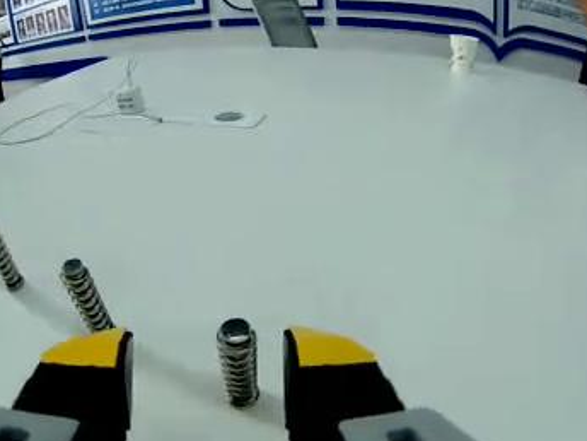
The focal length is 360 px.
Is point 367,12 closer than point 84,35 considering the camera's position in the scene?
Yes

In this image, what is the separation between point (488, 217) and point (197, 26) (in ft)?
7.747

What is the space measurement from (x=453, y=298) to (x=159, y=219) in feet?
0.754

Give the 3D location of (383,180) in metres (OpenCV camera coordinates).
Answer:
(0.086, -0.035, 0.332)

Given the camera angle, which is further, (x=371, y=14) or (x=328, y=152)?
(x=371, y=14)

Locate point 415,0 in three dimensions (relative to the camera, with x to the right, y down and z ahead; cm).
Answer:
(75.9, -116.3, 166.4)

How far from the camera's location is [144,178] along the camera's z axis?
0.336m

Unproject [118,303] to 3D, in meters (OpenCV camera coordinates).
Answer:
(-0.107, 0.056, 0.204)

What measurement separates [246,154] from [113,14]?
8.678 feet

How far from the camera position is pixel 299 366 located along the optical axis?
86 mm

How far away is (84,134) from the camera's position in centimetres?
44.1

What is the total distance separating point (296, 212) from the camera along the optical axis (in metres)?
0.291

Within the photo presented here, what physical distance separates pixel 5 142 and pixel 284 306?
522 millimetres

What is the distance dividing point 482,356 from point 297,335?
138 millimetres

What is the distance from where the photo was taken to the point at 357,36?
74.37 inches

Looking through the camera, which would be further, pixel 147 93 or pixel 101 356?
pixel 147 93

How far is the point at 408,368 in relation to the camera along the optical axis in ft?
0.574

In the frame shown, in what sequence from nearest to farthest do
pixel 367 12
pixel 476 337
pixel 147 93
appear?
pixel 476 337
pixel 147 93
pixel 367 12

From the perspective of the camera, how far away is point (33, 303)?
0.193 m

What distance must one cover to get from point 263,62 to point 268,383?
2.545 ft

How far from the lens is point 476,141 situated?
0.406m

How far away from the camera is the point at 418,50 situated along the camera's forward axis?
183.9 centimetres

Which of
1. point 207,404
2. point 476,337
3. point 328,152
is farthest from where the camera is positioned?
point 328,152
